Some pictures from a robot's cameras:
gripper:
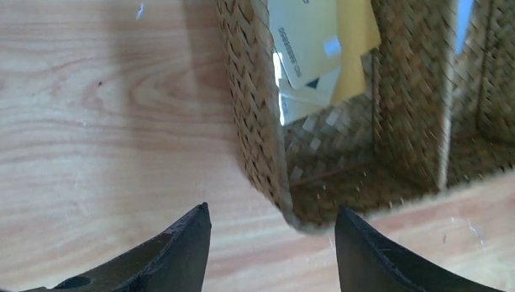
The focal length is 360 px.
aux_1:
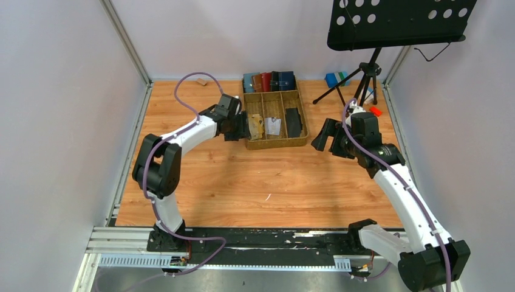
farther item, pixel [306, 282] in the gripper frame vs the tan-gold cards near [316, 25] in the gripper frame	pixel [306, 282] in the gripper frame
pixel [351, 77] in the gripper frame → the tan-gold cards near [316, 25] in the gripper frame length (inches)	1.3
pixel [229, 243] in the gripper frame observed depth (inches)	8.5
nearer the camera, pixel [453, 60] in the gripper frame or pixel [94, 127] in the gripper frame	pixel [453, 60] in the gripper frame
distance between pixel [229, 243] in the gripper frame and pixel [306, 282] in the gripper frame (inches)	2.6
